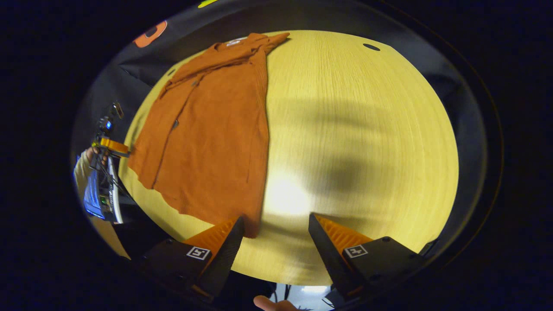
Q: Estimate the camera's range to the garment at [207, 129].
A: 19.1 cm
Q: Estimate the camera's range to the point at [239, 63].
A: 24.0 cm
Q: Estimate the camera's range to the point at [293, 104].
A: 18.4 cm
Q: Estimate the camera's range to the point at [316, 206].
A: 14.3 cm
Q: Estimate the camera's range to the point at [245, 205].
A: 15.4 cm
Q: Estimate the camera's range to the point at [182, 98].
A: 25.0 cm
